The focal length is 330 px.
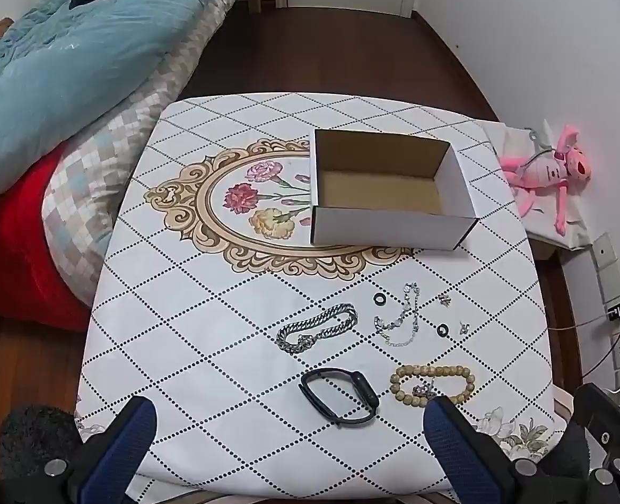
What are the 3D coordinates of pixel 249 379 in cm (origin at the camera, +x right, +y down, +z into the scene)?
(-5.8, 12.1, 29.0)

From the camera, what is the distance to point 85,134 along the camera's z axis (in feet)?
1.371

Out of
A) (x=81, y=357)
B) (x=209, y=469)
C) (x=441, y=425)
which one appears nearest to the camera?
(x=441, y=425)

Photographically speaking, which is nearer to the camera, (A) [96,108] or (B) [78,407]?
(B) [78,407]

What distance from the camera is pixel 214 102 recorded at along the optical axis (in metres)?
0.494

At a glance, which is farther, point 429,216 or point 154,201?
point 154,201

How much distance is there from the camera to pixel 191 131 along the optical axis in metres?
0.456

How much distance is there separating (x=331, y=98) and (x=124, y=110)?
1.165 ft

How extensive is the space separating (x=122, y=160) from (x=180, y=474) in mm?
454

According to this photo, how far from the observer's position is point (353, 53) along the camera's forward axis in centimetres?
143.3

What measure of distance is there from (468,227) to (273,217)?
0.222 m

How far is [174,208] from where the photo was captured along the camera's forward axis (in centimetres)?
38.4

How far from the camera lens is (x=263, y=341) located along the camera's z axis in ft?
1.013

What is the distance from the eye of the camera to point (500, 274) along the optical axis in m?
0.360

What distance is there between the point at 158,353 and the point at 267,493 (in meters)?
0.180

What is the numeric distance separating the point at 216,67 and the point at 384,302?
1457 millimetres

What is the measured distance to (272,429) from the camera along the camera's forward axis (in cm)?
26.8

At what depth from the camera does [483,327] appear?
0.326 m

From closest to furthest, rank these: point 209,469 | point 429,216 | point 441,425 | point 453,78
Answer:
1. point 441,425
2. point 209,469
3. point 429,216
4. point 453,78

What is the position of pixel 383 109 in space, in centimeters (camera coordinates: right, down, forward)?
(12.3, -23.9, 49.7)

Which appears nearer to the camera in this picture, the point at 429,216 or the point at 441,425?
the point at 441,425

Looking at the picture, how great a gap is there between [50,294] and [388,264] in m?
0.535

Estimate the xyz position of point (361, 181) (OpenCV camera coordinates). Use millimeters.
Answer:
(67, -92, 412)
